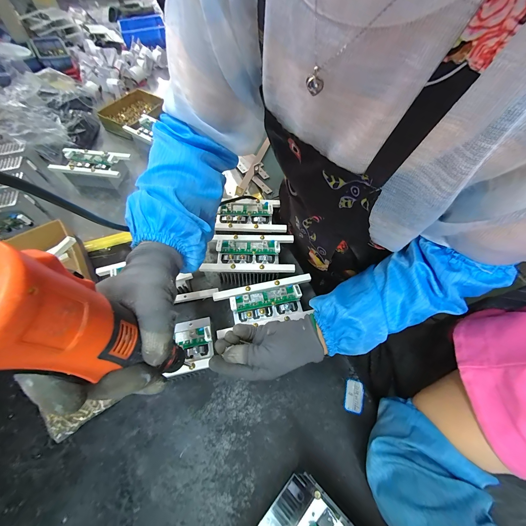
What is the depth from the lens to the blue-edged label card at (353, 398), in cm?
38.7
